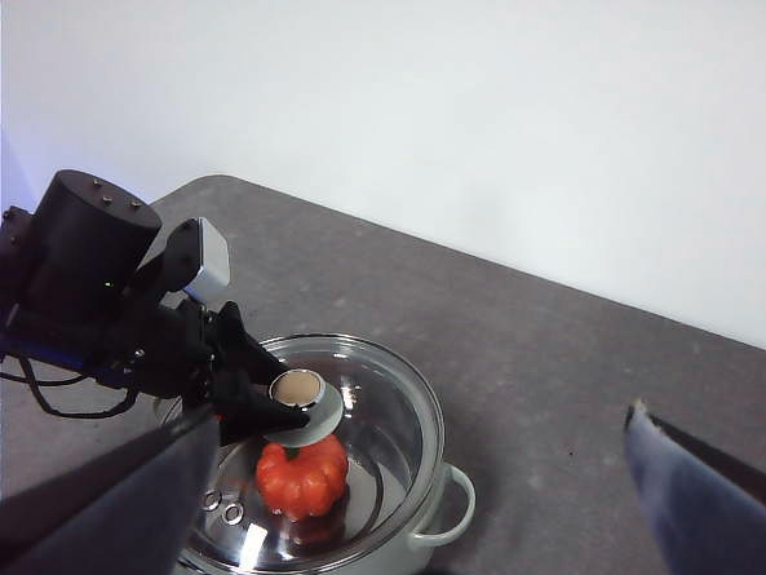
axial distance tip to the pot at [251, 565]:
20.0 cm
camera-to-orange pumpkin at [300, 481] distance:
49.4 cm
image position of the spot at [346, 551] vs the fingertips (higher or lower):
lower
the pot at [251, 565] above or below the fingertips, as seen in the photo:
below
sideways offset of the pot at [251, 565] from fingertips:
11.9 cm to the left
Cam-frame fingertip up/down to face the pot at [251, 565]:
down
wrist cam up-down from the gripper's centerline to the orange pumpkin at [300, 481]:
24.3 cm down
